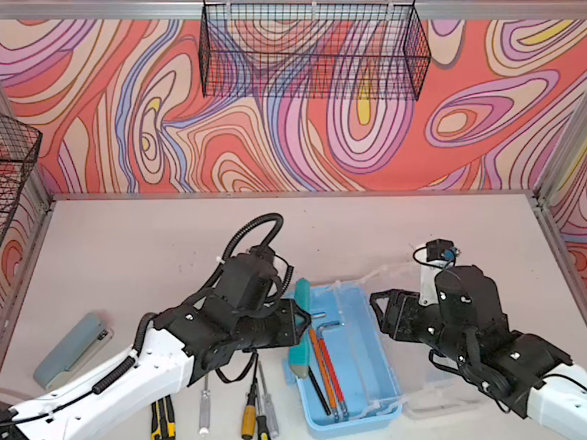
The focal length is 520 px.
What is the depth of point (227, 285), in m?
0.63
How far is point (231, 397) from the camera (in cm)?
92.2
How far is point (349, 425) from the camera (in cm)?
81.2
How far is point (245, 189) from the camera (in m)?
1.27
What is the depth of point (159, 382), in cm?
54.2
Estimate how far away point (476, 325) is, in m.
0.60
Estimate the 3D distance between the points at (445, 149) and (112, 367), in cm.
93.0
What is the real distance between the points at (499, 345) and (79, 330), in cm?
69.8
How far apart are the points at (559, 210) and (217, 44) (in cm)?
86.9
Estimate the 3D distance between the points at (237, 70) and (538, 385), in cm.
78.7
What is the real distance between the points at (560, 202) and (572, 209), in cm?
5.9
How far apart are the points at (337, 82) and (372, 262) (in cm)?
38.0
